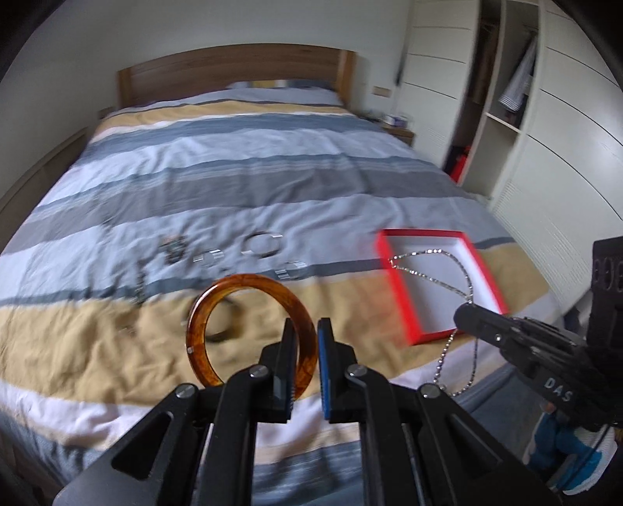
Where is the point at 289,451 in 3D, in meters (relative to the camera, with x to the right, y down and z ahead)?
(-0.020, 0.197, 0.191)

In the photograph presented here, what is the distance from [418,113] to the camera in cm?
150.7

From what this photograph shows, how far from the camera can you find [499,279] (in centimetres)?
39.4

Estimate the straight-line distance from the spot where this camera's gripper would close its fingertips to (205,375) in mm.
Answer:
63

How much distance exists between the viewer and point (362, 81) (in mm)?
1569

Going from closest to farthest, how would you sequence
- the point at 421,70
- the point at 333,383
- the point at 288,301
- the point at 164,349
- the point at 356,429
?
the point at 333,383 < the point at 288,301 < the point at 356,429 < the point at 164,349 < the point at 421,70

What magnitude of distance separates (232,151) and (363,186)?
440mm

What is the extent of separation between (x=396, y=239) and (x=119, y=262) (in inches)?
20.29

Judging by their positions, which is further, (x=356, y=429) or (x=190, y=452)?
(x=356, y=429)

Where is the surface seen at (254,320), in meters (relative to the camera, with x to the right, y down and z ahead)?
(-0.073, 0.078, 0.309)

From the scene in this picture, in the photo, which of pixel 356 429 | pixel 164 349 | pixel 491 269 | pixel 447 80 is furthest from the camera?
pixel 447 80

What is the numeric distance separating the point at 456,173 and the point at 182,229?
1.76 m

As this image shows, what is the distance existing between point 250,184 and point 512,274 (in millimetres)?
664

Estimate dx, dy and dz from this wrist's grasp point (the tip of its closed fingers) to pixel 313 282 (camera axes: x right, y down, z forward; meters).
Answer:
(0.007, -0.004, 0.229)

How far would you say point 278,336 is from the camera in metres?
0.29

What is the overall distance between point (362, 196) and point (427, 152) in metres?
1.47

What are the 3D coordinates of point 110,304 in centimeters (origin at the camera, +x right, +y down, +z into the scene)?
(-30.5, 6.6, 27.1)

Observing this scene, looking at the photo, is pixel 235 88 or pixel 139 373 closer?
pixel 139 373

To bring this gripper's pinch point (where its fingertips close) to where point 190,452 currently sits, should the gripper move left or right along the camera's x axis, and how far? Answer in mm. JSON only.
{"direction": "left", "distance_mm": 34}

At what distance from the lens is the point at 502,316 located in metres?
0.12

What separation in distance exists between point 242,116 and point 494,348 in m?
1.34

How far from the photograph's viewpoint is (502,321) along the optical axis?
116 millimetres

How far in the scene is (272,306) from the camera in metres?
0.33

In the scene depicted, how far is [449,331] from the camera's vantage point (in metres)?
0.29

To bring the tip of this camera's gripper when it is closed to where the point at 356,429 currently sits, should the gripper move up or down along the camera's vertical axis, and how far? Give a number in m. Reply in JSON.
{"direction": "down", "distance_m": 0.154}

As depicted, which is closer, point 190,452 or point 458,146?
point 190,452

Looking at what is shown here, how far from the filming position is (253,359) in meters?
0.26
